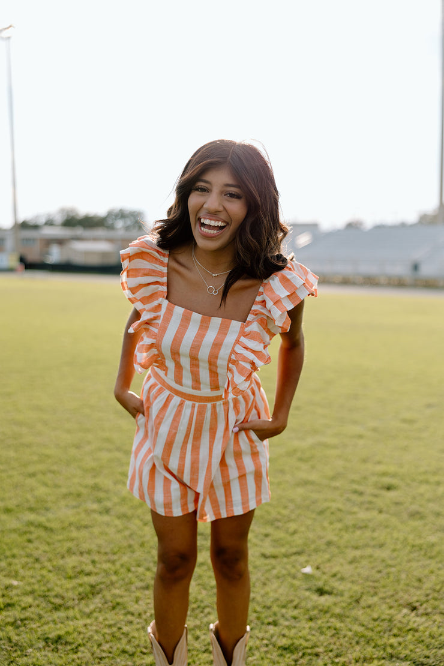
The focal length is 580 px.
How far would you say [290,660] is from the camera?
2191 millimetres

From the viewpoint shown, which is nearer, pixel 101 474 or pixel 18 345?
pixel 101 474

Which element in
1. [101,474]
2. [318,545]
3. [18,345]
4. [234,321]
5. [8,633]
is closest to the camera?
[234,321]

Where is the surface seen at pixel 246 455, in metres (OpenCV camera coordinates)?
(0.09, 0.42, 2.01)

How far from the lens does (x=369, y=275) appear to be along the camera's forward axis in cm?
3072

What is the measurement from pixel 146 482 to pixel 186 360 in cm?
45

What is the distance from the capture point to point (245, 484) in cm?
200

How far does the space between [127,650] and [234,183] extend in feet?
5.83

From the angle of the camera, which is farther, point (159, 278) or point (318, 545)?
point (318, 545)

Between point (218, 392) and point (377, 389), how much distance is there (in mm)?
4775

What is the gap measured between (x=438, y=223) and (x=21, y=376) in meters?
41.4

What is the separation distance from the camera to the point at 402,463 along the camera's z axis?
4105 mm

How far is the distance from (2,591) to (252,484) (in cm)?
134

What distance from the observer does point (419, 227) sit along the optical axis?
1629 inches

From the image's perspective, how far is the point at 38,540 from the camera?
9.71 feet

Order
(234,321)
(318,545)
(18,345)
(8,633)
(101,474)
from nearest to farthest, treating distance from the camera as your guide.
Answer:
(234,321)
(8,633)
(318,545)
(101,474)
(18,345)

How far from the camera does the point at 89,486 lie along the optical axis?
3635 mm

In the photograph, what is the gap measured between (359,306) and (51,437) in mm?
13200

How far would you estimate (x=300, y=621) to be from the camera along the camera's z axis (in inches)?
94.7

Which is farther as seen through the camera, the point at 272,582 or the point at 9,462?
the point at 9,462

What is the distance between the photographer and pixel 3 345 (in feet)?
29.4

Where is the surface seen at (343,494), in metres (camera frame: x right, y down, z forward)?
(0.75, 1.00, 3.60)

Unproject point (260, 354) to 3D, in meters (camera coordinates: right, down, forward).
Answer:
(0.13, 0.07, 1.90)
